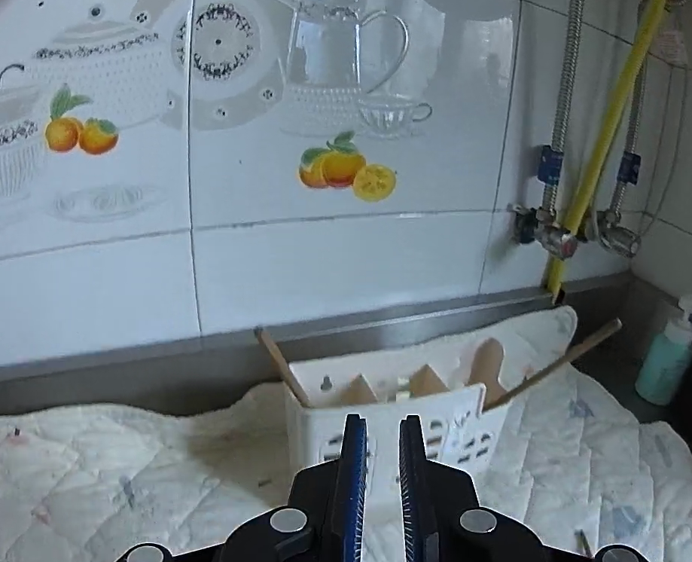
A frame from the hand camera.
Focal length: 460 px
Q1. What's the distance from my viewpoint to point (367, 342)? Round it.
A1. 49 cm

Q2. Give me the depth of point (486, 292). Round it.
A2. 56 cm

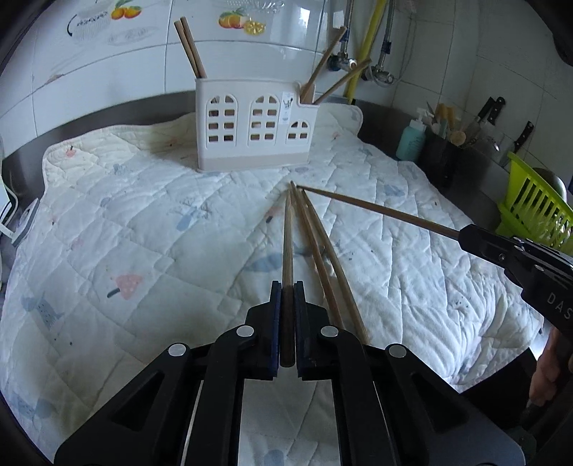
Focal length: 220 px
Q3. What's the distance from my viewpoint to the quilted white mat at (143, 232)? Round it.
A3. 20 cm

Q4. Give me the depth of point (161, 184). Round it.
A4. 27 cm

